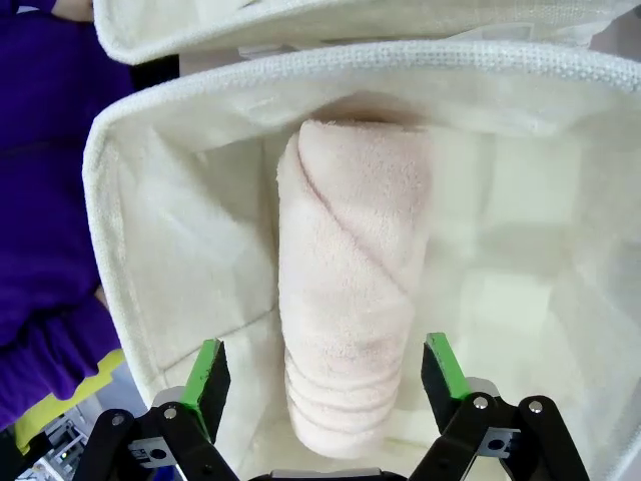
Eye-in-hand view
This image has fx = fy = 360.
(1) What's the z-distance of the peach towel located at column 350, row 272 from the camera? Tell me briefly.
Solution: From the lens, the peach towel located at column 350, row 272 is about 157 millimeters away.
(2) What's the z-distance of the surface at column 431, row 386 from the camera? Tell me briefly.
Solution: From the lens, the surface at column 431, row 386 is about 122 millimeters away.
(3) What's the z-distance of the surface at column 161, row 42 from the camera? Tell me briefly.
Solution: From the lens, the surface at column 161, row 42 is about 109 millimeters away.
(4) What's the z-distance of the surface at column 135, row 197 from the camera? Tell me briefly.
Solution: From the lens, the surface at column 135, row 197 is about 146 millimeters away.
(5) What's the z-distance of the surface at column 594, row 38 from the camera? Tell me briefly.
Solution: From the lens, the surface at column 594, row 38 is about 133 millimeters away.
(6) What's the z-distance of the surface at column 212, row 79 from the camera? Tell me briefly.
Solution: From the lens, the surface at column 212, row 79 is about 95 millimeters away.
